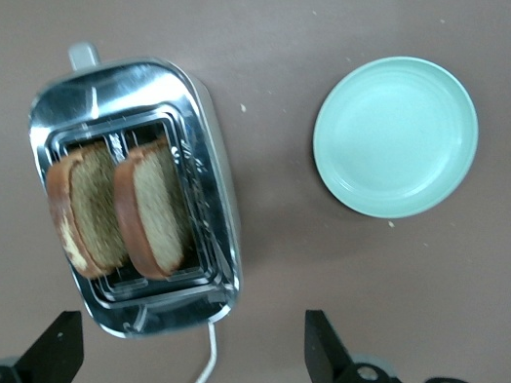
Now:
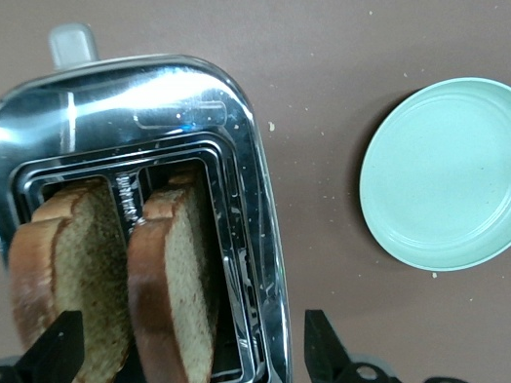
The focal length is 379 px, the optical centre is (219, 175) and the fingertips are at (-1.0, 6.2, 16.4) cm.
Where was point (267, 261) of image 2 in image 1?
[210, 187]
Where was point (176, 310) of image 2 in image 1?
[143, 210]
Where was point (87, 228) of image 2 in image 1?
[94, 170]
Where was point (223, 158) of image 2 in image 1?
[176, 121]
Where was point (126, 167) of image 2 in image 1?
[116, 129]
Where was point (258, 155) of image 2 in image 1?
[198, 117]
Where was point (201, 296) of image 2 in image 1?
[171, 215]
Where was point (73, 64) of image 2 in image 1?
[84, 69]
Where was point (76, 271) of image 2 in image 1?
[86, 192]
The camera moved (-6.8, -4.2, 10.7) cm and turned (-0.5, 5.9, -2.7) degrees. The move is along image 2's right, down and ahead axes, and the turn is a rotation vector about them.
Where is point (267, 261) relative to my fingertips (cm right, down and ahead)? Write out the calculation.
Match in image 1: (210, 187)
Lens distortion: small
Corrected for the turn = (210, 187) rotated by (0.5, -5.9, 2.7) degrees = (170, 182)
Disparity in x = 170 - 267 = -97 px
Pixels from centre = 170 - 219 = -49 px
Depth = (focal length * move right - pixels from centre * move ahead) / disparity = (379 * (-6.8) - (-49) * 10.7) / (-97) = (-2577.2 - (-524.3)) / (-97) = -2052.9 / (-97) = 21.2 cm
Right of the camera = (x - centre x) * depth / focal length = (267 - 219) * 21.2 / 379 = 2.7 cm
Down from the camera = (y - centre y) * depth / focal length = (261 - 175) * 21.2 / 379 = 4.8 cm
Offset = (right, down, depth) - fingertips = (2.7, 4.8, 21.2) - (-1.0, 6.2, 16.4) = (3.7, -1.4, 4.8) cm
Would the fingertips close on that exact spot? no
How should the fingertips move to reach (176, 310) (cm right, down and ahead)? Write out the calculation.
Match in image 1: (143, 210)
Lens distortion: small
Corrected for the turn = (143, 210) rotated by (0.5, -5.9, 2.7) degrees = (100, 203)
Disparity in y = 203 - 310 = -107 px
Pixels from centre = 203 - 175 = 28 px
Depth = (focal length * move down - pixels from centre * move ahead) / disparity = (379 * (-4.2) - 28 * 10.7) / (-107) = (-1591.8 - 299.6) / (-107) = -1891.4 / (-107) = 17.7 cm
Right of the camera = (x - centre x) * depth / focal length = (176 - 219) * 17.7 / 379 = -2.0 cm
Down from the camera = (y - centre y) * depth / focal length = (310 - 175) * 17.7 / 379 = 6.3 cm
Offset = (right, down, depth) - fingertips = (-2.0, 6.3, 17.7) - (-1.0, 6.2, 16.4) = (-1.0, 0.1, 1.3) cm
Would the fingertips close on that exact spot? maybe
